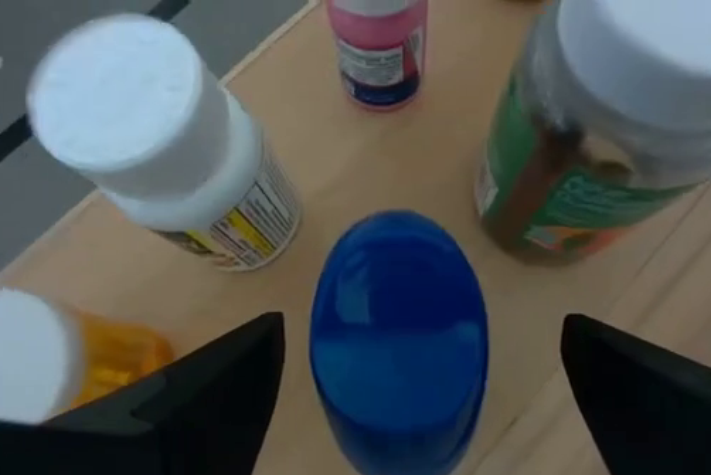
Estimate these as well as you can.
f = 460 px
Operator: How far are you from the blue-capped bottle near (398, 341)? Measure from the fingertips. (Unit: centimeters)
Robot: 1.7 centimeters.
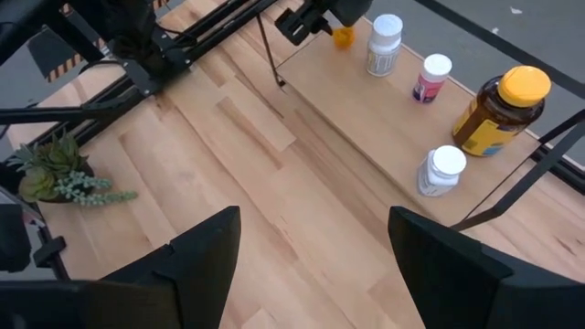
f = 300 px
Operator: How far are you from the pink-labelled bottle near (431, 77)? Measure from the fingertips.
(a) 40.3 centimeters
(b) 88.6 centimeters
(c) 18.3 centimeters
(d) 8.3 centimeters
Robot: a
